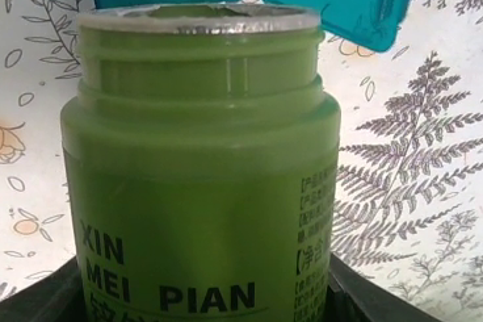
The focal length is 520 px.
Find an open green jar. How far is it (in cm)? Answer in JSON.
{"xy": [201, 251], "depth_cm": 7.6}
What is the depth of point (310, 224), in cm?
8.3
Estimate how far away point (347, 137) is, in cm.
21.2
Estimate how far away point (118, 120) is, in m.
0.07
